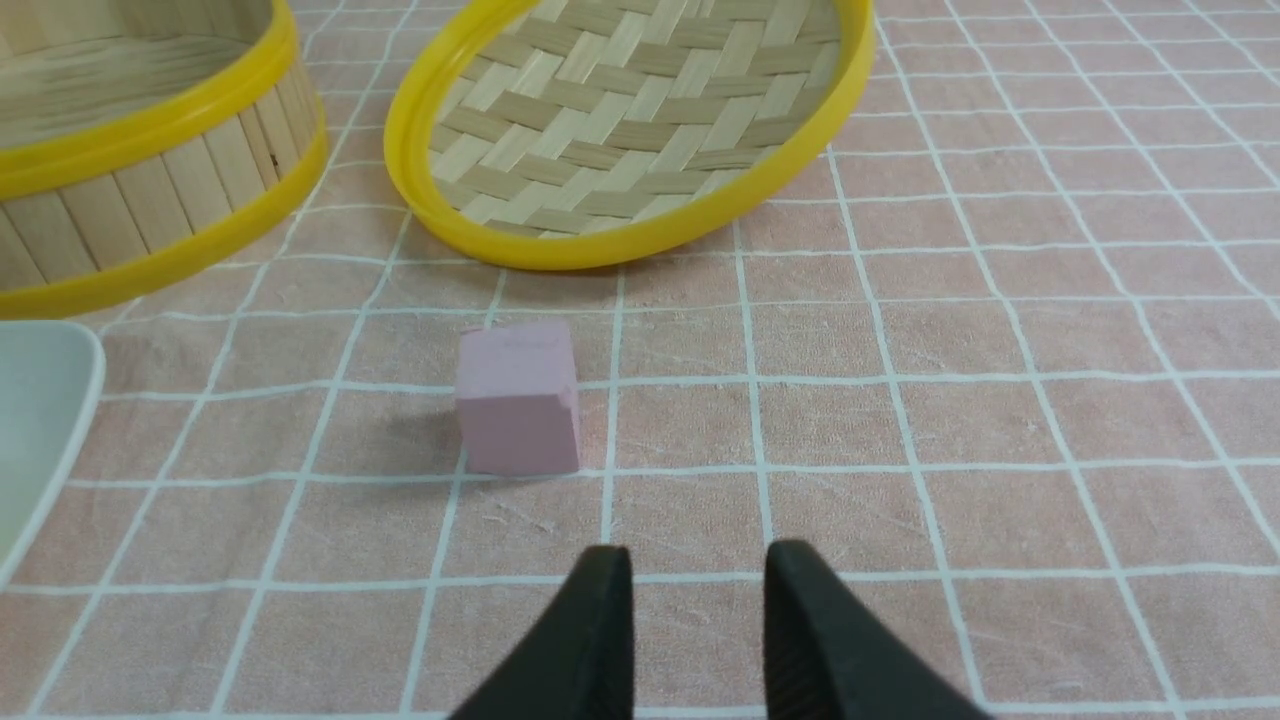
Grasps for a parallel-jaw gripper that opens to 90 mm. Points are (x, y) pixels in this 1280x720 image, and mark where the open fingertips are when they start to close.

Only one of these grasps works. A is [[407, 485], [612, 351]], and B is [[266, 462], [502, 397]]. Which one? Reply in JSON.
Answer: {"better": "A", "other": "finger_hits_object"}

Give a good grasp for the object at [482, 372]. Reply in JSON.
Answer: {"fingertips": [[437, 424], [614, 414]]}

